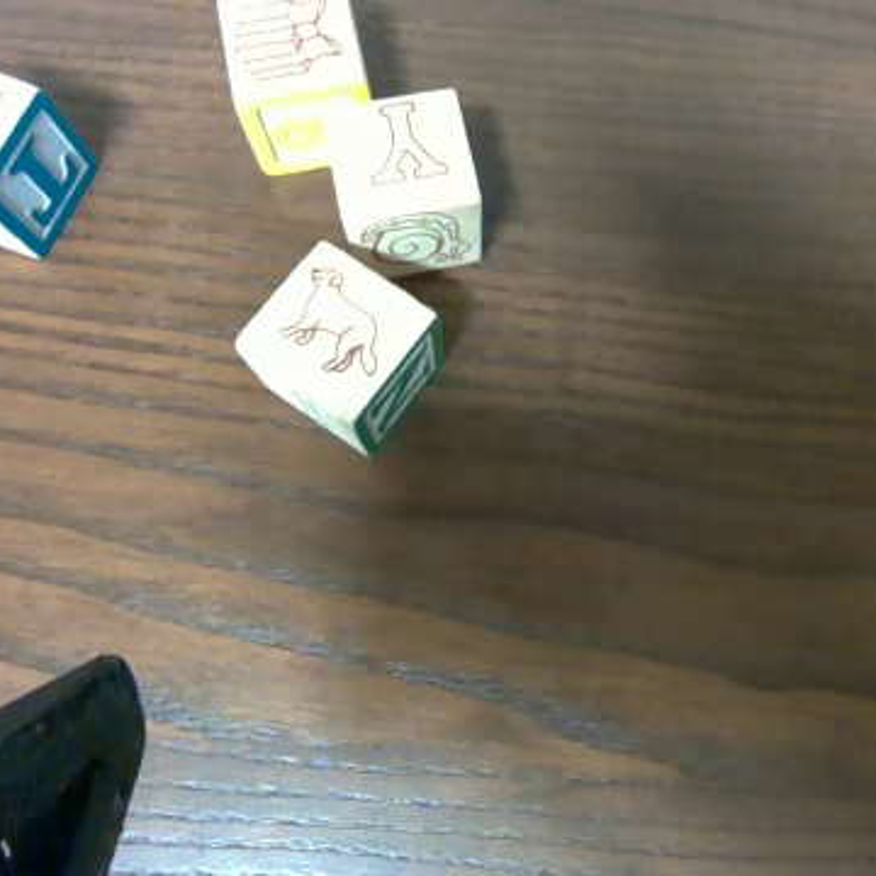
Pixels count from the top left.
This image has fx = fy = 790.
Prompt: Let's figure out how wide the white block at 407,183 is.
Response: roughly 1.2 in

